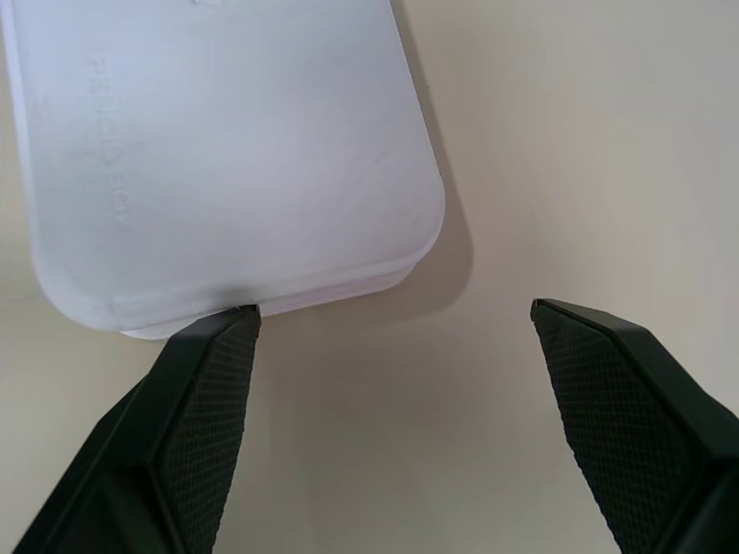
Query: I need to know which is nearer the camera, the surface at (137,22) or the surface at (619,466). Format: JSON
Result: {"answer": "surface at (619,466)"}
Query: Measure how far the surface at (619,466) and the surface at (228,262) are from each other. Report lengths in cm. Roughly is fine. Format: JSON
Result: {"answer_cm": 7}
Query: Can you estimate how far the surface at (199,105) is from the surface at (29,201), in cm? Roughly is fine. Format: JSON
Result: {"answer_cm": 4}
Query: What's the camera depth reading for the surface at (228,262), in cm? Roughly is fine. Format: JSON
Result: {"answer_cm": 9}
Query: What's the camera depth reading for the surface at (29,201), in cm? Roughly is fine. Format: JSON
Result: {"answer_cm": 9}
